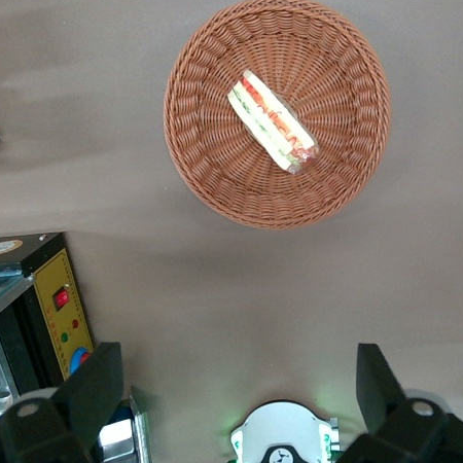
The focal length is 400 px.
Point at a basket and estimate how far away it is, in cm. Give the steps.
Pixel: (305, 50)
Edge pixels: (196, 193), (358, 30)
Size in the image = sqrt((358 - 196)**2 + (193 - 30)**2) = 230 px
Real size ~ 29.2 cm
Depth = focal length * real size / size in the image = 400 * 29.2 / 230 = 50.8 cm
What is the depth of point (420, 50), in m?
0.54
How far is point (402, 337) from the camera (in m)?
0.69
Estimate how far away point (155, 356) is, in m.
0.69
